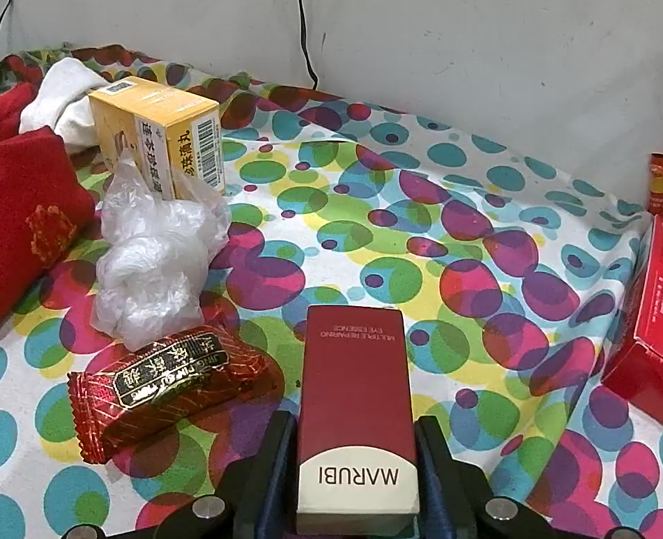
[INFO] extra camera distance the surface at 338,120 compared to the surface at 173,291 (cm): 14
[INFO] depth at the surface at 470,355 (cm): 15
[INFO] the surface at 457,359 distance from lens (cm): 15
